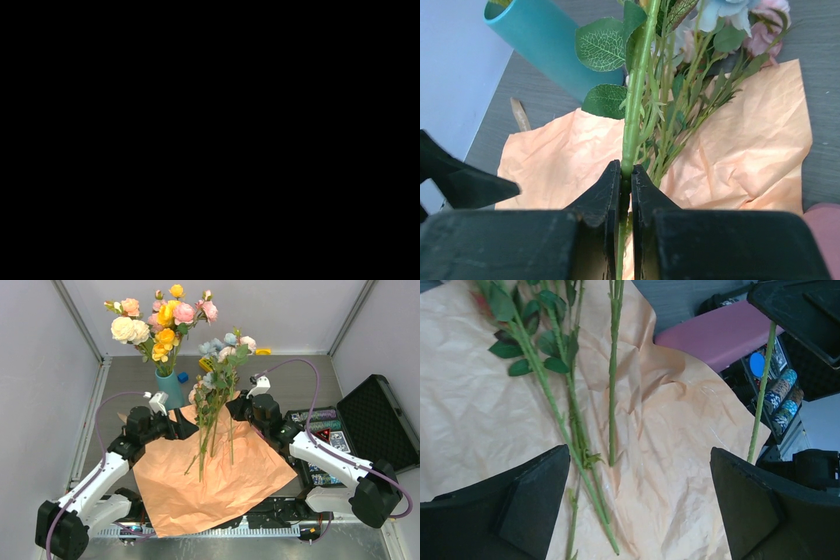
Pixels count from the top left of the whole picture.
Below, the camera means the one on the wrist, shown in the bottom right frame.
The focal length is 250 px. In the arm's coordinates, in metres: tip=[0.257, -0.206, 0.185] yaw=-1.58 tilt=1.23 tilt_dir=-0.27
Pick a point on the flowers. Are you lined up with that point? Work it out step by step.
Flowers: at (571, 414)
Where the gripper would land if lowered straight down: (549, 469)
Error right in the image ≈ 0.015 m
Error up in the image ≈ 0.063 m
Image right, in the arm's axes = (cos(yaw), sin(yaw)) = (cos(-1.58), sin(-1.58)) = (-0.009, -1.000)
Image up, in the arm's axes = (-sin(yaw), cos(yaw)) = (1.000, -0.009)
Move = error right * image right + error up * image up = 0.015 * (-0.009, -1.000) + 0.063 * (1.000, -0.009) = (0.063, -0.016) m
New position = tip + move = (0.257, -0.206) + (0.063, -0.016) = (0.320, -0.222) m
Distance to move = sqrt(0.063^2 + (-0.016)^2) = 0.065 m
Lined up (within 0.02 m)? 0.065 >= 0.02, so no
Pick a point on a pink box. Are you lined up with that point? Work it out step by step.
Pink box: at (714, 335)
Where the gripper would land if lowered straight down: (549, 469)
Error right in the image ≈ 0.181 m
Error up in the image ≈ 0.192 m
Image right, in the arm's axes = (cos(yaw), sin(yaw)) = (cos(-1.58), sin(-1.58)) = (-0.009, -1.000)
Image up, in the arm's axes = (-sin(yaw), cos(yaw)) = (1.000, -0.009)
Move = error right * image right + error up * image up = 0.181 * (-0.009, -1.000) + 0.192 * (1.000, -0.009) = (0.190, -0.183) m
New position = tip + move = (0.257, -0.206) + (0.190, -0.183) = (0.447, -0.389) m
Distance to move = sqrt(0.190^2 + (-0.183)^2) = 0.264 m
Lined up (within 0.02 m)? 0.264 >= 0.02, so no
